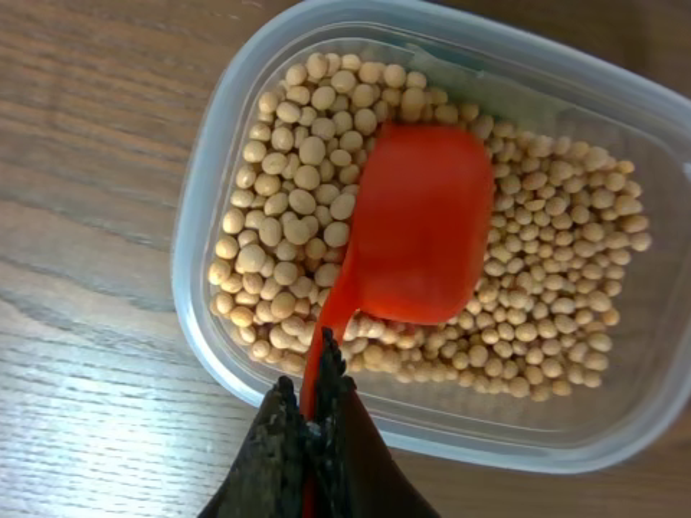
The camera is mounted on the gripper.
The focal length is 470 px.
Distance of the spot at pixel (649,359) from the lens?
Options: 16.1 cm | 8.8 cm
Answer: 16.1 cm
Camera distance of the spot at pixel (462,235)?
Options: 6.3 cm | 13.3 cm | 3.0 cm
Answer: 13.3 cm
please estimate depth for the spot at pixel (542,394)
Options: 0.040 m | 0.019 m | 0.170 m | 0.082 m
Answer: 0.170 m
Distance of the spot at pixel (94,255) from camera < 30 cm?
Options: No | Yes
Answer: Yes
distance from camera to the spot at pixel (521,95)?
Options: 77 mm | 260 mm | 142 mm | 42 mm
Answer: 142 mm
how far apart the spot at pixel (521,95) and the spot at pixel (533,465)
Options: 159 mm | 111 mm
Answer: 111 mm
